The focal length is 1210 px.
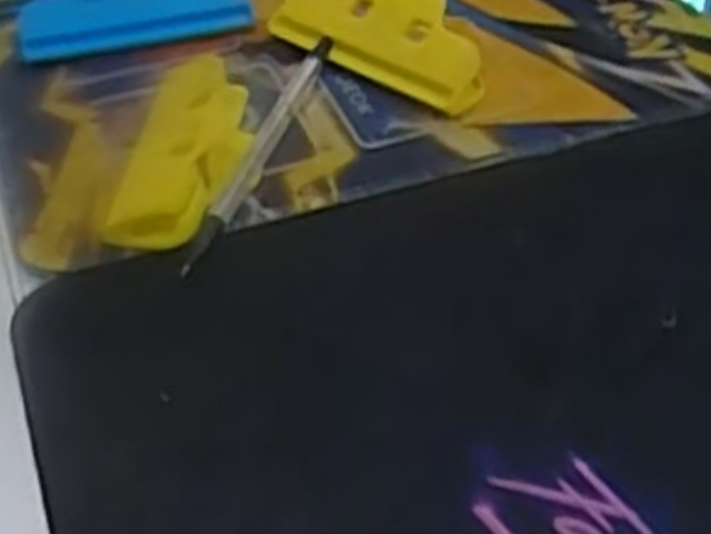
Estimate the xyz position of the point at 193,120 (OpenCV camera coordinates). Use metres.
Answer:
(-0.062, -0.056, 0.458)

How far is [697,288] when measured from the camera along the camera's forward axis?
1.312 ft

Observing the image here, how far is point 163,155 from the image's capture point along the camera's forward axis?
1.485 ft

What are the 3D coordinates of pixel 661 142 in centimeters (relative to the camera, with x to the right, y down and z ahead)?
(11.7, -4.8, 46.4)

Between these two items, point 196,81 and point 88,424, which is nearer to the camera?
point 88,424

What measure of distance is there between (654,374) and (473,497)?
73 millimetres

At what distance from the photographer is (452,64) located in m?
0.48

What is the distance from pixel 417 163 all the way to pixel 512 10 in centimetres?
13.3

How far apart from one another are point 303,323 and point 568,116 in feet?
0.51

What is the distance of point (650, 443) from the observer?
0.35m

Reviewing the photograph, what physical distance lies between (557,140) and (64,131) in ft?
0.65

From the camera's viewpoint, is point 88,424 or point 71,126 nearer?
point 88,424

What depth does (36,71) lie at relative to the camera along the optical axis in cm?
51.5

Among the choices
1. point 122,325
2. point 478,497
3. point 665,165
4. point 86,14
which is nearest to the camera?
point 478,497

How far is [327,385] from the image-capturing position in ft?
1.23

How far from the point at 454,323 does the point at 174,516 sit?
0.373ft

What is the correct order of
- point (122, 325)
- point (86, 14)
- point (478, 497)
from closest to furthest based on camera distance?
point (478, 497) < point (122, 325) < point (86, 14)

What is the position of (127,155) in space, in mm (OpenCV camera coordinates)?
(-89, -43, 470)

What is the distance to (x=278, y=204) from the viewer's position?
447 mm

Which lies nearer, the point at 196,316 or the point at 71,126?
the point at 196,316

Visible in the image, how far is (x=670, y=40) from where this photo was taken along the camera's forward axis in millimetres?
514

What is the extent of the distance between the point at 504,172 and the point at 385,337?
10.5cm

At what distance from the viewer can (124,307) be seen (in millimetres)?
405
